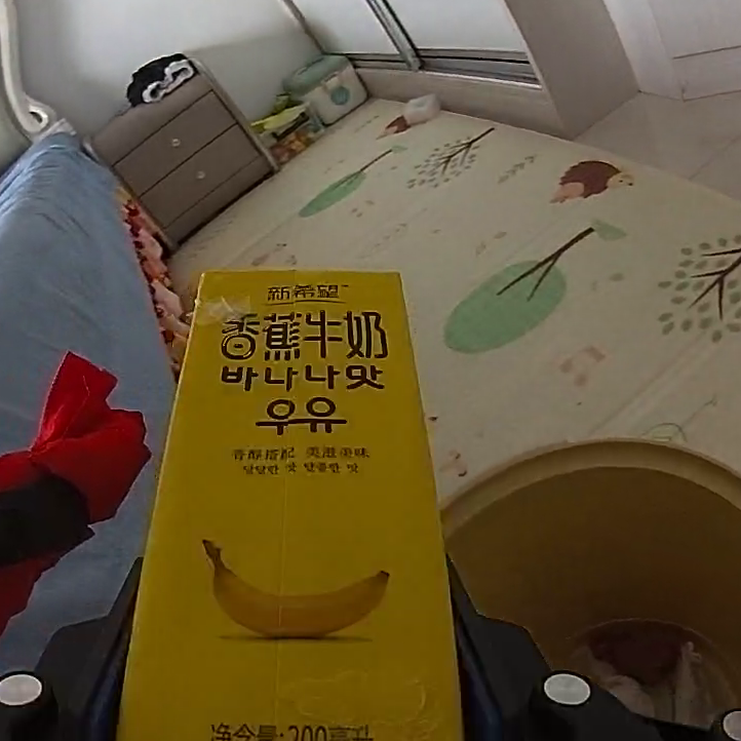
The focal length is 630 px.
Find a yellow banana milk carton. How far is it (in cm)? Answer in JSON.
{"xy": [290, 689], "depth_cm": 8.1}
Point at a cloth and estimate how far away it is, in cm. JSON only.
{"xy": [91, 442], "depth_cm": 16.4}
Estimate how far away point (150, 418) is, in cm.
69.6
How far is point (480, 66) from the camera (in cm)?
126.7
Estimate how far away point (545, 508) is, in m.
0.398
